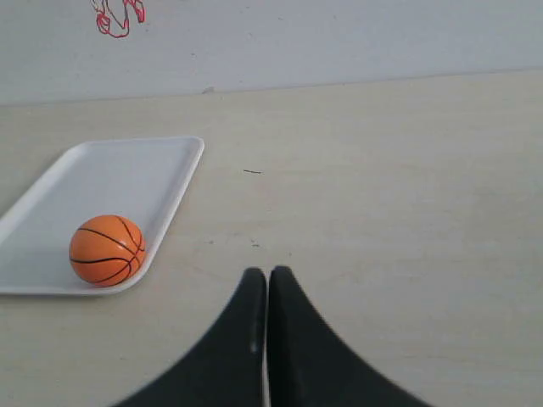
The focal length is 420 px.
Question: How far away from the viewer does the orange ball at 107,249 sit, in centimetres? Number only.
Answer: 33.8

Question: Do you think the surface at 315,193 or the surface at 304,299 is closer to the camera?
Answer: surface at 304,299

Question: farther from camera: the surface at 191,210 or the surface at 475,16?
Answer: surface at 475,16

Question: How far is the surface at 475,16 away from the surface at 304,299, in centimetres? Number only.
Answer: 61.3

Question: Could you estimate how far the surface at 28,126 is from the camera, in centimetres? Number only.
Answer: 68.0

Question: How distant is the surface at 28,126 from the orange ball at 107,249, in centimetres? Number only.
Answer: 45.4

